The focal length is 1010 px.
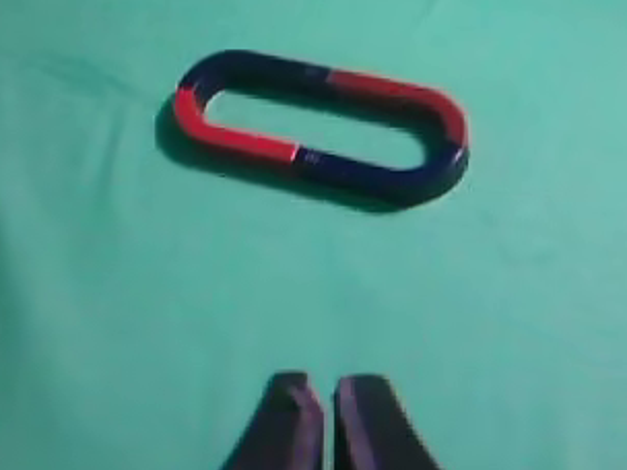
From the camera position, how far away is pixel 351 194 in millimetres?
528

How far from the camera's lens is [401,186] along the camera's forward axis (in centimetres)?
51.3

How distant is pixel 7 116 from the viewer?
59.4 centimetres

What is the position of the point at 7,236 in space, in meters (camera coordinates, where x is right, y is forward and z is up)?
(-0.164, 0.549, 0.000)

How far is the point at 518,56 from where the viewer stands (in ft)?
1.792

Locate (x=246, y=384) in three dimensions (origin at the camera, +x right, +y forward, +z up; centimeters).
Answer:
(-3.2, 49.3, -7.1)

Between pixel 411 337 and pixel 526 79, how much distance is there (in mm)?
156

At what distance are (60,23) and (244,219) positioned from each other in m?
0.191

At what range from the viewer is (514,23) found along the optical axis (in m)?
0.556

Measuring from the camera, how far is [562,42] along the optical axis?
54.5cm

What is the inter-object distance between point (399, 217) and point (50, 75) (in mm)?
234

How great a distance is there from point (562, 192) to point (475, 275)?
0.203 feet

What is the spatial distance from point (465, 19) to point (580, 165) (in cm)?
11.3

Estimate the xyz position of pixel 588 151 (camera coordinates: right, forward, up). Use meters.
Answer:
(0.141, 0.514, 0.043)

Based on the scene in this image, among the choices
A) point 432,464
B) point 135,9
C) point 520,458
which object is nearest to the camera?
point 432,464

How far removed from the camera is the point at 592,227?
1.629 feet

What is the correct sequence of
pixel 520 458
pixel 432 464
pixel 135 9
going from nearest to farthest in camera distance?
pixel 432 464 → pixel 520 458 → pixel 135 9

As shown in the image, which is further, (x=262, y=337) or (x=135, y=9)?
(x=135, y=9)

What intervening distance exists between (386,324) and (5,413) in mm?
188

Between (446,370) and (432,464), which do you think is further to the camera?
(446,370)

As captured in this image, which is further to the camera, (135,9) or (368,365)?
(135,9)

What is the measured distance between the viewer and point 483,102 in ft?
1.762

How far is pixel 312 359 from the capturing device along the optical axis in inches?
19.45
